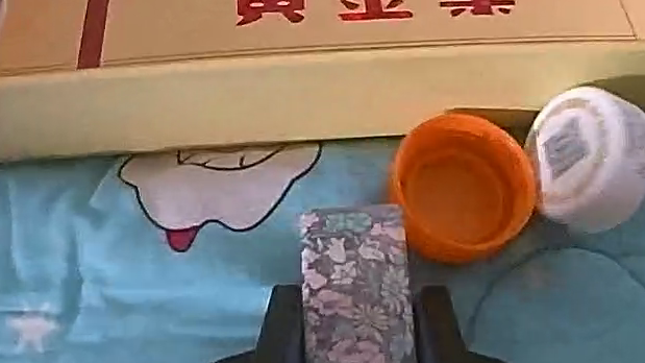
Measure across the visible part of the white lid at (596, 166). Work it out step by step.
Real size ≈ 3.1 cm
Endpoints: (584, 86), (607, 230)
Size in the image = √((607 - 584)² + (230 - 86)²) = 146 px
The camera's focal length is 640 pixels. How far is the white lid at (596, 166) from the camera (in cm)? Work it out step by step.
Distance from the camera = focal length · real size / size in the image = 640 · 3.1 / 146 = 13.6 cm
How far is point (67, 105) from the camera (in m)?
0.121
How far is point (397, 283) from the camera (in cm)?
11.4
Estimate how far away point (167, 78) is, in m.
0.118
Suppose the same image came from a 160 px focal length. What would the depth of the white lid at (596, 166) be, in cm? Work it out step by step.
Distance from the camera = focal length · real size / size in the image = 160 · 3.1 / 146 = 3.4 cm
